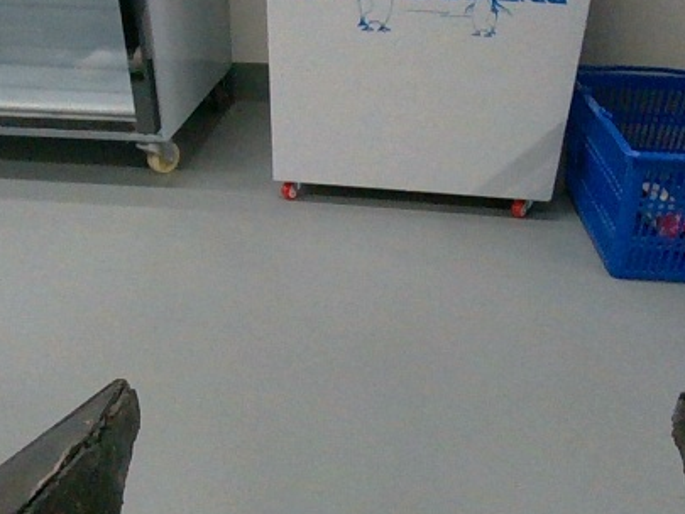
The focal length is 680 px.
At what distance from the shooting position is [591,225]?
1.141 m

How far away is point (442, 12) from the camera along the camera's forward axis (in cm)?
107.2

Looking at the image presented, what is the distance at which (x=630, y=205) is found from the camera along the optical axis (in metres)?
1.001

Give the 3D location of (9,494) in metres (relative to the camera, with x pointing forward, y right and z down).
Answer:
(0.073, -0.036, 0.026)

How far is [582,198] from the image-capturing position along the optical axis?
1.172 metres

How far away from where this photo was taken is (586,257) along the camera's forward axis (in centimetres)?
112.0

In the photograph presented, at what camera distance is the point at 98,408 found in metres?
0.087

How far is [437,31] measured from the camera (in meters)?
1.086

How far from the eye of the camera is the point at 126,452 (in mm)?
96

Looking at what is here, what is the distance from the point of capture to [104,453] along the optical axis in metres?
0.086

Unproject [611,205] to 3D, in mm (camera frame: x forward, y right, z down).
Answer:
(1048, 419, -80)

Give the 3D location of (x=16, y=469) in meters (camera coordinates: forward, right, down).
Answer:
(0.075, -0.037, 0.024)
